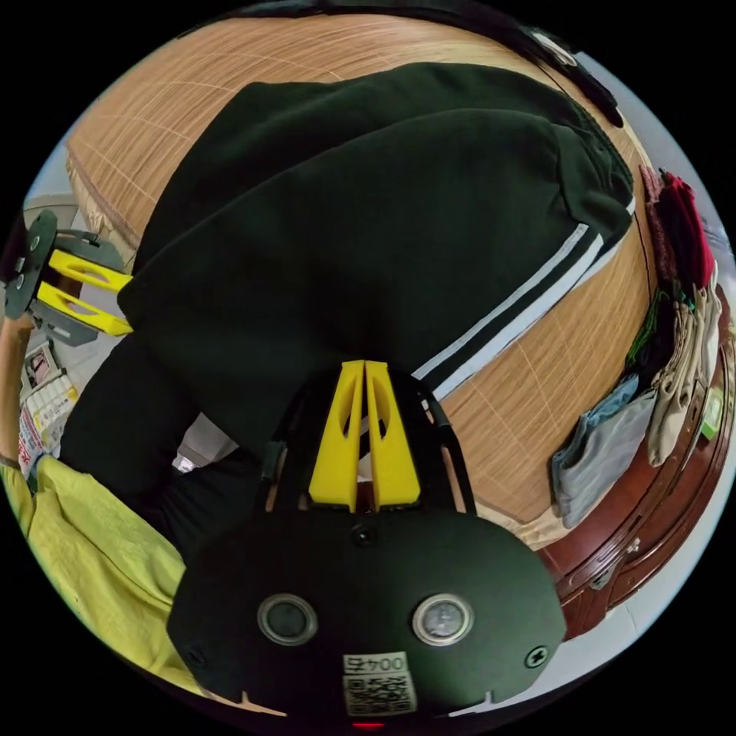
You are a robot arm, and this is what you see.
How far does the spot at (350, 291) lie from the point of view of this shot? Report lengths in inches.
5.3 inches.
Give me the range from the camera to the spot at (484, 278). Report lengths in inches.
5.4 inches.
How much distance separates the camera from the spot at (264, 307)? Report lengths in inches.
5.1 inches.
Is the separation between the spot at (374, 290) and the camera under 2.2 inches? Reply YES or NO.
NO.
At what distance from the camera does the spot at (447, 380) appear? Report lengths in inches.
5.9 inches.
